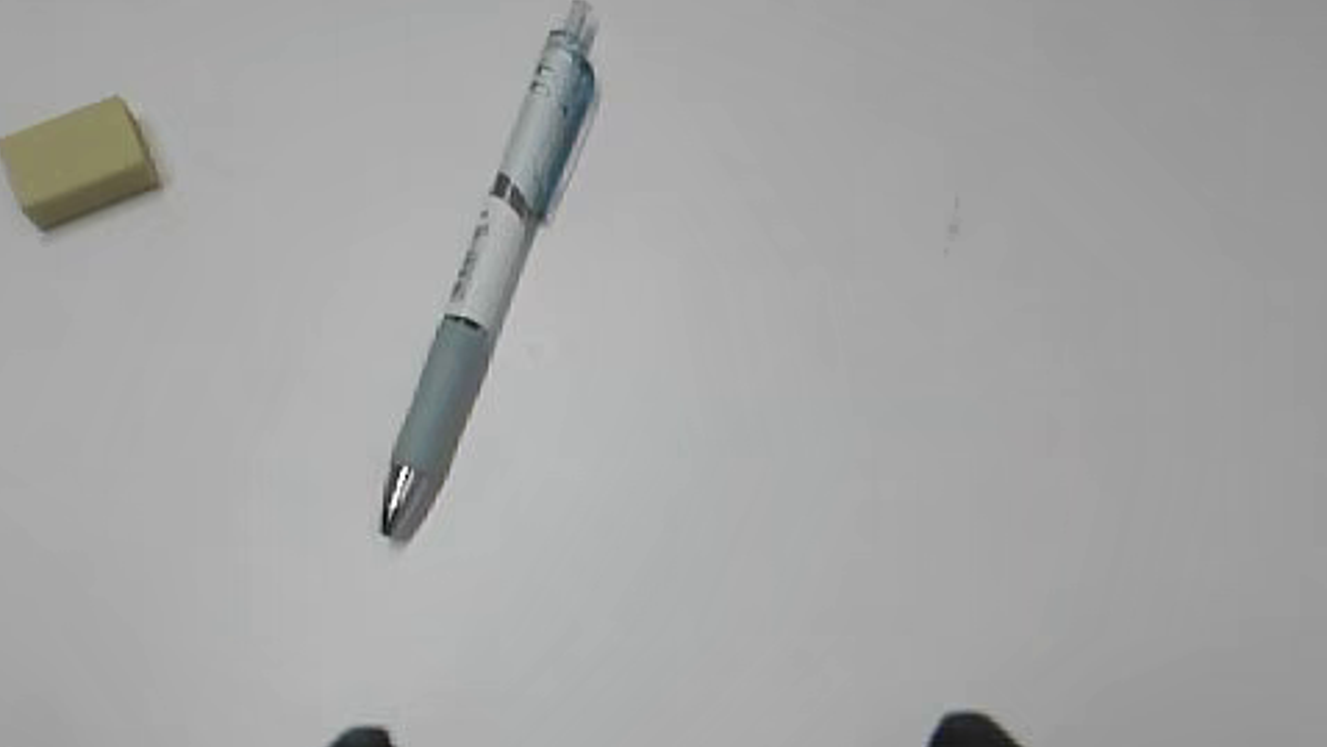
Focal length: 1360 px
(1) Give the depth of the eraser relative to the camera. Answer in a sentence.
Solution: The eraser sits about 33.1cm away.
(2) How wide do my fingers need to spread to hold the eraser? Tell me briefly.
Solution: Something like 3.3cm.
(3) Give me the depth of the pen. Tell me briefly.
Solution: Roughly 32.4cm from the viewpoint.
